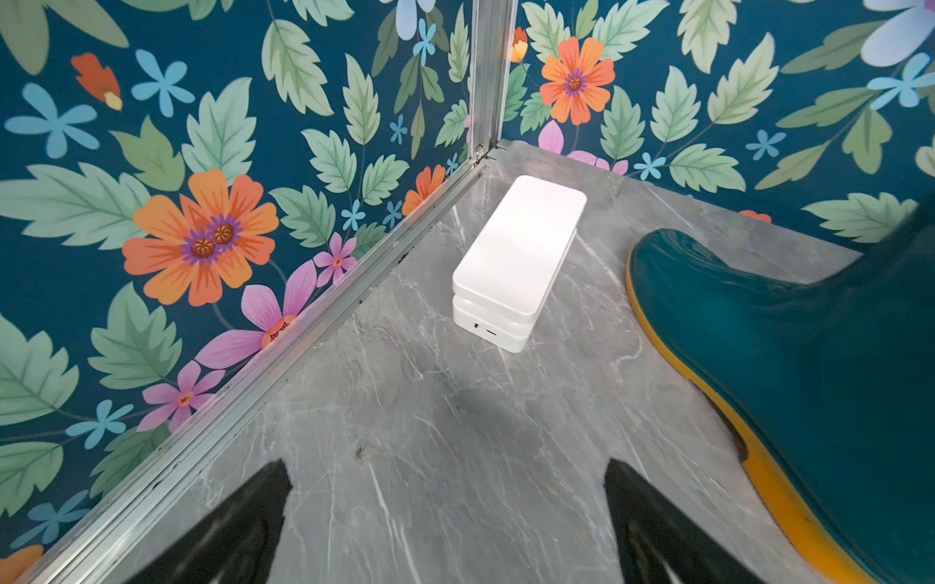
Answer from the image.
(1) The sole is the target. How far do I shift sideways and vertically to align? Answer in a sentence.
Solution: The gripper is lined up with the sole once it moves 198 mm to the right and 107 mm down.
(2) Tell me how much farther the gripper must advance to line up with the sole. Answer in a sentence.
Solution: Projected onto the approach axis, the distance from the fingertips to the sole comes to 39 mm.
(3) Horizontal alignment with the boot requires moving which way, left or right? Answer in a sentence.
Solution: With respect to the fingers, the boot is located on the right.
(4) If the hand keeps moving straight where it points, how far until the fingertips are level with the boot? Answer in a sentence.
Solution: Along the tool axis, the boot sits beyond the tool tip by 81 mm.
